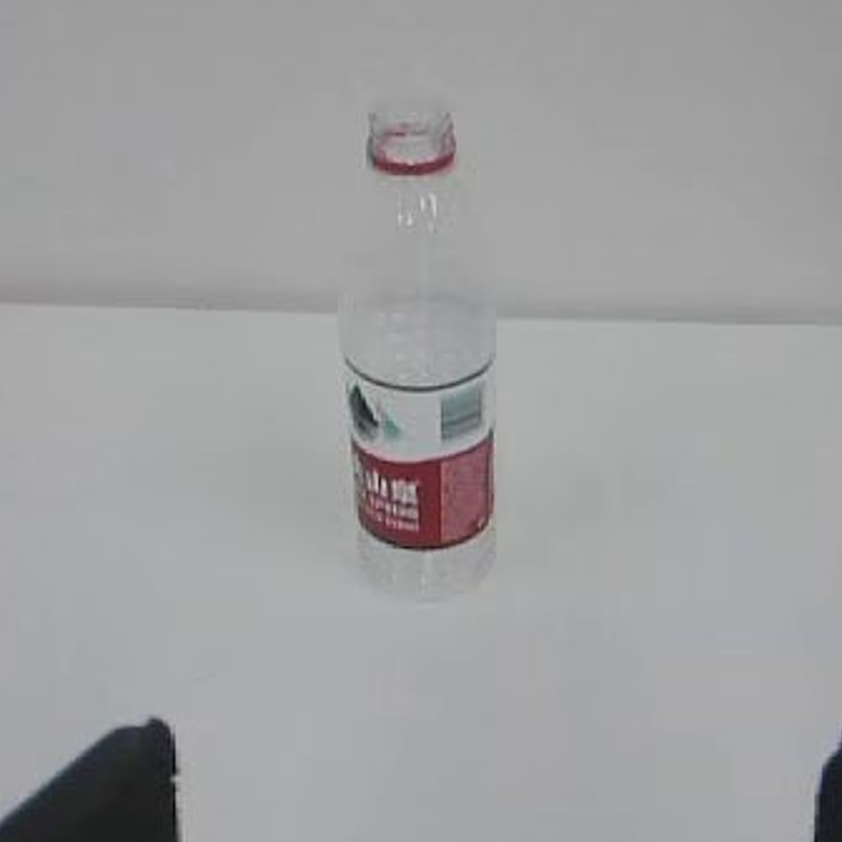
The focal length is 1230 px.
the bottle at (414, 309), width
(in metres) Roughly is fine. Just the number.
0.06

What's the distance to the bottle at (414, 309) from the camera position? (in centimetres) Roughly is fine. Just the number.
45

